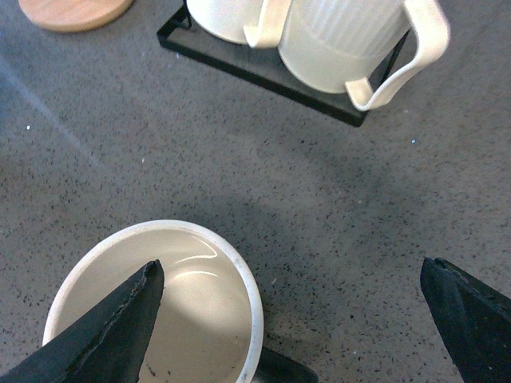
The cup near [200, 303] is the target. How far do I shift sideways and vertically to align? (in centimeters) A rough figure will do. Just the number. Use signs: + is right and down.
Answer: (-5, 11)
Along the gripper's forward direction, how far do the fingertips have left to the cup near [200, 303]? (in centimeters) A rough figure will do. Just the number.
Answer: 8
